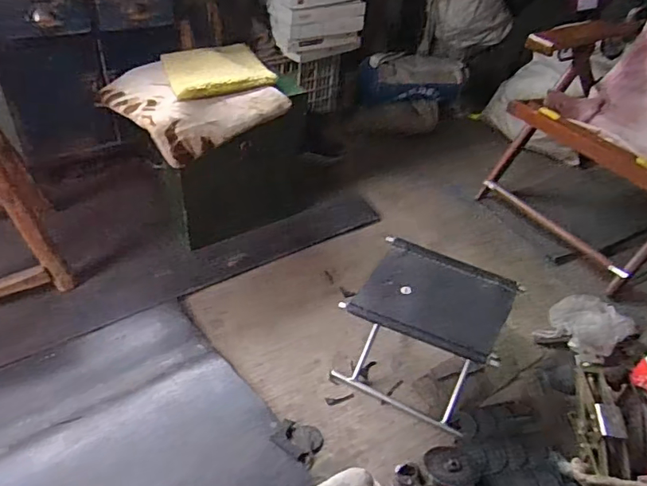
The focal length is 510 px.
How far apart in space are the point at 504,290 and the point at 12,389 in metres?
0.93

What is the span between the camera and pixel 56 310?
42.54 inches

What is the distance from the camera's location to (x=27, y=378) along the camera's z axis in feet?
3.20

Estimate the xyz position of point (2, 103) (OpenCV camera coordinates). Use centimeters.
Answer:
(-74.4, -32.4, 118.7)

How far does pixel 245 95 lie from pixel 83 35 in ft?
1.50

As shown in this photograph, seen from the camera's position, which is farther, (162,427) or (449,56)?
(449,56)

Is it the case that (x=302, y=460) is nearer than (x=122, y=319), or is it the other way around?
(x=302, y=460)

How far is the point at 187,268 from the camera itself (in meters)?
1.22

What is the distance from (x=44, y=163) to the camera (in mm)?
1287

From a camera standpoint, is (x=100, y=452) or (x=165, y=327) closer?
(x=100, y=452)

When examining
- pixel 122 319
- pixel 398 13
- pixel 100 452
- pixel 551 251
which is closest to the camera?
pixel 100 452

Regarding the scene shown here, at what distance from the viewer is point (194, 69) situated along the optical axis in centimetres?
114.3

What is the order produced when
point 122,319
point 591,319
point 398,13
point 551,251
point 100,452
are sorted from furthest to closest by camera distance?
point 398,13 → point 551,251 → point 122,319 → point 591,319 → point 100,452

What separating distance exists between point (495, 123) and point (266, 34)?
2.442ft

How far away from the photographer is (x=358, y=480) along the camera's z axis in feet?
1.95

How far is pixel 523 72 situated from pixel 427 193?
427 millimetres

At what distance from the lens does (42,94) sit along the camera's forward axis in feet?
4.04

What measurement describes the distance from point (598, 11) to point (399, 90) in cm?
56.4

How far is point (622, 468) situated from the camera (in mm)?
771

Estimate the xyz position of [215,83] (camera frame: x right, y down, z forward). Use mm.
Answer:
(-226, -333, 1066)

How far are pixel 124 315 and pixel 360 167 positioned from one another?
865mm

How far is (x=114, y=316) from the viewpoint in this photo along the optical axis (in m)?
1.12

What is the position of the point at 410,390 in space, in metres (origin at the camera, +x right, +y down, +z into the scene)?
(0.172, 0.293, 1.015)
